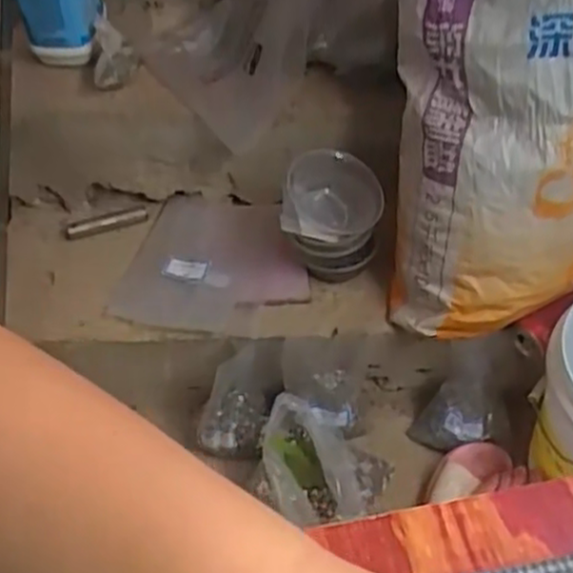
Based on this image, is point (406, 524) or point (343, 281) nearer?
point (406, 524)

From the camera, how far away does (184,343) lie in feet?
3.345

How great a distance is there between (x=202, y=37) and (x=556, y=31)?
58.4 centimetres

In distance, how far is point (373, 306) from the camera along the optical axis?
3.415ft

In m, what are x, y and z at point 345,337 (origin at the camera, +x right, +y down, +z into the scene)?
(0.079, 0.069, 0.995)

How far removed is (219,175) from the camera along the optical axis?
1133 millimetres

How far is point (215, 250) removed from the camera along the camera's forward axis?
1.124 meters

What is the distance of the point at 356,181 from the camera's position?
3.284 feet

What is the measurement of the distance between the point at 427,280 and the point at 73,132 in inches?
21.43

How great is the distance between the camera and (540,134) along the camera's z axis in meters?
0.802

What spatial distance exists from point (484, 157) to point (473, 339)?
262 millimetres

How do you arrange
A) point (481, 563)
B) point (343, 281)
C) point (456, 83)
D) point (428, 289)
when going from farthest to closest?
point (343, 281)
point (428, 289)
point (456, 83)
point (481, 563)

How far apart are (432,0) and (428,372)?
50.4 centimetres

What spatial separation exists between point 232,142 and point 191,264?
190 millimetres

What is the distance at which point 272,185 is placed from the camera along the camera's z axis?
1.147 meters

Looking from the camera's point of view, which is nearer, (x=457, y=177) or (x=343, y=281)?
(x=457, y=177)

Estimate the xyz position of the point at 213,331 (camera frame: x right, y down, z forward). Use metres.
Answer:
(-0.098, 0.061, 1.006)

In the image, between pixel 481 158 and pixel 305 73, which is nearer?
pixel 481 158

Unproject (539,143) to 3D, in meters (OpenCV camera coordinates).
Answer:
(0.277, -0.157, 0.805)

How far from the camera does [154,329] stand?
3.370 ft

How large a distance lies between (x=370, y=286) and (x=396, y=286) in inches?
1.90

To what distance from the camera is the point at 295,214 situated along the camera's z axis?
99.7 centimetres

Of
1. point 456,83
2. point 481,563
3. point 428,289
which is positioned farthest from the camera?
point 428,289
